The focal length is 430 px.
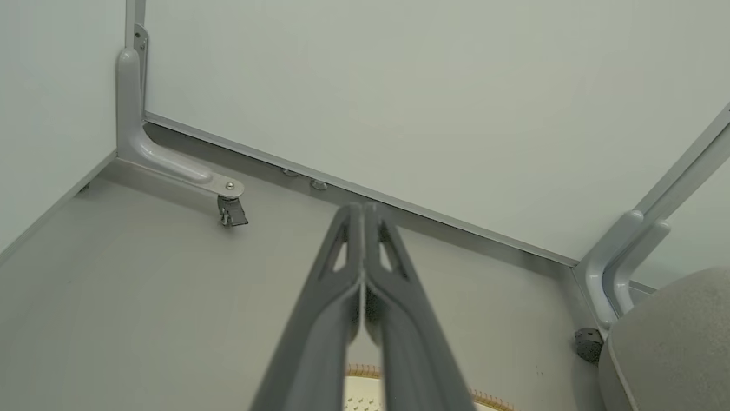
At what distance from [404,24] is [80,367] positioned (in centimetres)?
64.8

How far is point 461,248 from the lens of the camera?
937mm

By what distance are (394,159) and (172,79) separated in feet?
1.389

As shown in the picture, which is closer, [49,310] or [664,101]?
[49,310]

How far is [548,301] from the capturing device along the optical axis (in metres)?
0.906

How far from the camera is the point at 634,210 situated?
0.835 metres

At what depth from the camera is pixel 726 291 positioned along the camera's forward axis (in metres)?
0.567

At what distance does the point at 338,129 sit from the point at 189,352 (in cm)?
43.5

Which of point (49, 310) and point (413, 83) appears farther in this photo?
point (413, 83)

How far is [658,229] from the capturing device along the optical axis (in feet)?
2.779

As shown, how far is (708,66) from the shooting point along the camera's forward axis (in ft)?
2.185

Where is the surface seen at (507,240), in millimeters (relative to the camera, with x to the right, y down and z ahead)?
(296, 72, 895)

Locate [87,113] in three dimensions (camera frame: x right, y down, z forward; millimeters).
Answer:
(-372, -123, 547)

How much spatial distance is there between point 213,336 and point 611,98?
728 millimetres

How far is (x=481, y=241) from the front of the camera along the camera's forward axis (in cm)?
98.4

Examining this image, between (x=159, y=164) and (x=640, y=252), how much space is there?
36.72 inches

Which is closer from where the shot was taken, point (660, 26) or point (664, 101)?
point (660, 26)

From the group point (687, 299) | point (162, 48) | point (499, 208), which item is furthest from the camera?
point (499, 208)

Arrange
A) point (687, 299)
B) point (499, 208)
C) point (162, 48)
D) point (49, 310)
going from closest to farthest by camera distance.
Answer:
point (49, 310)
point (687, 299)
point (162, 48)
point (499, 208)

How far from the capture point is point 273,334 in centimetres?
62.6

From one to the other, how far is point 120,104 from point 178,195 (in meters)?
0.200

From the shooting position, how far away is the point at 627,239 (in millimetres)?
860

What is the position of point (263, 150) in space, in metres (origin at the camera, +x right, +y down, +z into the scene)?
(-0.193, -0.105, 0.805)
